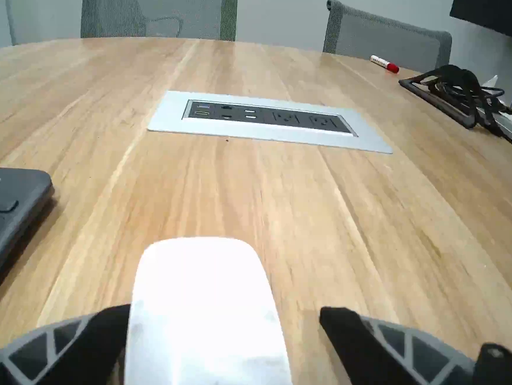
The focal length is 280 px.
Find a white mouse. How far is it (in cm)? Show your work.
Pixel: (208, 384)
Edge pixels: (124, 371), (288, 362)
Size in pixels = √((288 - 124)² + (371 - 362)²) = 164 px
Real size ≈ 5.5 cm
Depth = focal length · real size / size in pixels = 280 · 5.5 / 164 = 9.4 cm
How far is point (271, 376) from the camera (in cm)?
9.1
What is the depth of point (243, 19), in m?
2.068
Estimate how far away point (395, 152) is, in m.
0.281
